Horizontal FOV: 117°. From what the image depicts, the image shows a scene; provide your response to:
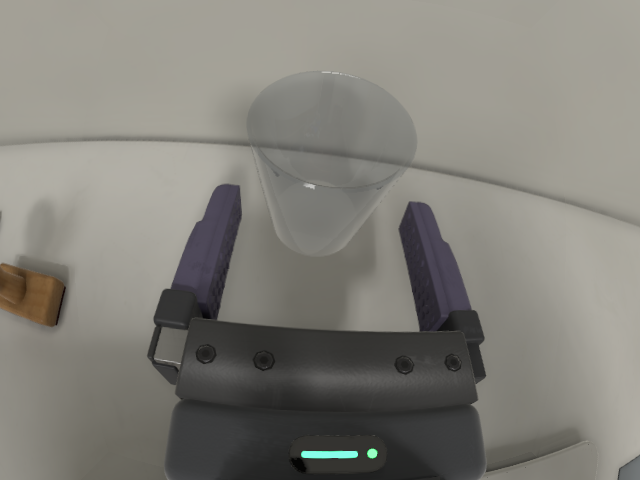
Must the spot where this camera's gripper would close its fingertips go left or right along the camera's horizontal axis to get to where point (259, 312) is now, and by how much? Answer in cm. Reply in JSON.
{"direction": "left", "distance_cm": 3.4}

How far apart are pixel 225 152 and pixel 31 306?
0.536ft

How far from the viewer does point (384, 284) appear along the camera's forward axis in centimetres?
17.6

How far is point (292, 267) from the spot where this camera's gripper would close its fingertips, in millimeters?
56

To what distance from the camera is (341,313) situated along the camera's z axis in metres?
0.166

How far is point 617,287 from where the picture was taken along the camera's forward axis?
19.6 centimetres

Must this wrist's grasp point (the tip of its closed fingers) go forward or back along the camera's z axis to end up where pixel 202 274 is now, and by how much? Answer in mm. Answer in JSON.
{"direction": "back", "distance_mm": 40}

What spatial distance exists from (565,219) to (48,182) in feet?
1.417

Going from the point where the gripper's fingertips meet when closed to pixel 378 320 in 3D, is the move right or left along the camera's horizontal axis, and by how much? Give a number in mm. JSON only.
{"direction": "right", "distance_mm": 31}

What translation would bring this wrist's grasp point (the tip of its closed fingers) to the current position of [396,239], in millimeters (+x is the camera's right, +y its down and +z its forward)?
(45, 13, 59)

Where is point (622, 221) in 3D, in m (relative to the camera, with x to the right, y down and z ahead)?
(0.336, -0.021, 0.232)

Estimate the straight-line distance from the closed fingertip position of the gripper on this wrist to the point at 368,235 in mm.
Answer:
65

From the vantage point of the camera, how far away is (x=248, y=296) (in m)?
0.165

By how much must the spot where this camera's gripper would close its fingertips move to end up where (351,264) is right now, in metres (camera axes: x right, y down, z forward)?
(0.016, 0.028, 0.049)

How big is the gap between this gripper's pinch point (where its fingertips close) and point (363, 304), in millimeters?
67

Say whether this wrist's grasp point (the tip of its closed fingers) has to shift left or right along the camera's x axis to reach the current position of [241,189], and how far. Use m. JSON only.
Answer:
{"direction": "left", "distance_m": 0.051}

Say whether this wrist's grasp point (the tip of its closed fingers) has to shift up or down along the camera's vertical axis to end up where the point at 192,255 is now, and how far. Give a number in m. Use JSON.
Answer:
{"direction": "down", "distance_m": 0.019}

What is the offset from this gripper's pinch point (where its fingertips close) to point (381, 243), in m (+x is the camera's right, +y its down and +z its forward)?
(0.035, 0.016, 0.057)

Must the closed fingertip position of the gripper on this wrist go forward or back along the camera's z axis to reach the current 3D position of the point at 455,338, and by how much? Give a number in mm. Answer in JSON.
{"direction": "back", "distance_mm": 58}

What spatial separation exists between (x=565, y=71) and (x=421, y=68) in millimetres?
86
